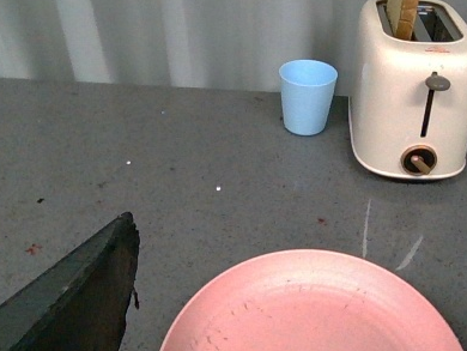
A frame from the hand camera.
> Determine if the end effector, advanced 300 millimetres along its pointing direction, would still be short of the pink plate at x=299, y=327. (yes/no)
No.
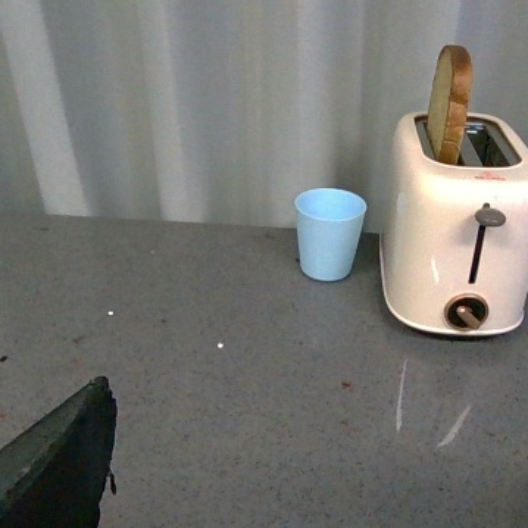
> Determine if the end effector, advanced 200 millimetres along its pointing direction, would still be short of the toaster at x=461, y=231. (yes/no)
Yes.
